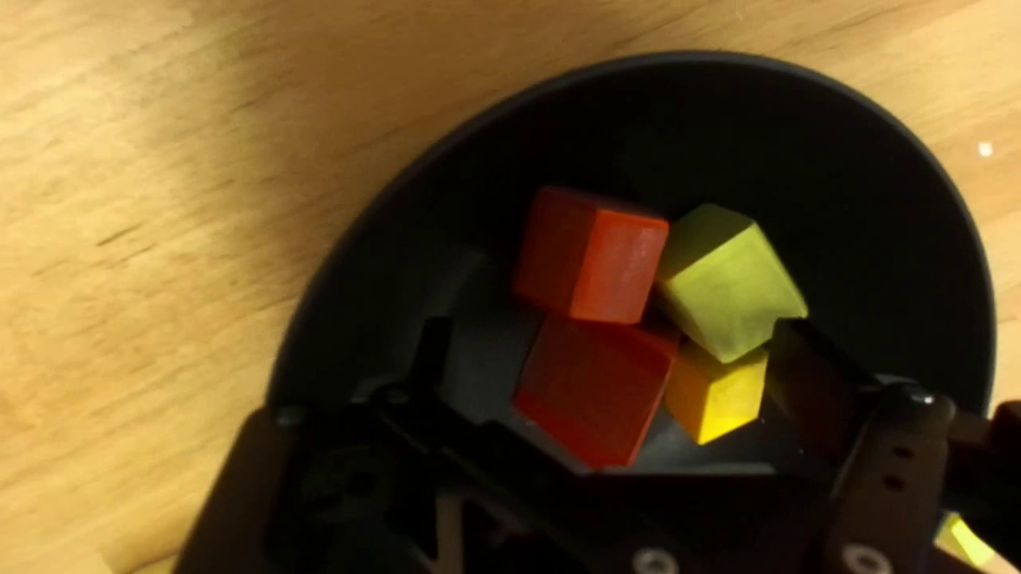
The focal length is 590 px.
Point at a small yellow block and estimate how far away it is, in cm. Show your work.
Location: (714, 389)
Edge pixels: (709, 441), (717, 361)
Size in pixels = sqrt((717 - 709)^2 + (441 - 361)^2) = 80 px
True size: about 2.4 cm
Depth = focal length * true size / size in pixels = 590 * 2.4 / 80 = 17.7 cm
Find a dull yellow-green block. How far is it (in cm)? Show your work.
Location: (728, 292)
Edge pixels: (679, 220), (759, 346)
Size in pixels = sqrt((759 - 679)^2 + (346 - 220)^2) = 149 px
True size: about 4.1 cm
Depth = focal length * true size / size in pixels = 590 * 4.1 / 149 = 16.2 cm
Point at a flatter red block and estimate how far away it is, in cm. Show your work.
Location: (597, 365)
Edge pixels: (526, 361), (657, 405)
Size in pixels = sqrt((657 - 526)^2 + (405 - 361)^2) = 138 px
True size: about 4.0 cm
Depth = focal length * true size / size in pixels = 590 * 4.0 / 138 = 17.1 cm
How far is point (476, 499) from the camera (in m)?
0.09
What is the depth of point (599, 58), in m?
0.17
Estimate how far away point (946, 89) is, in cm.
19.3
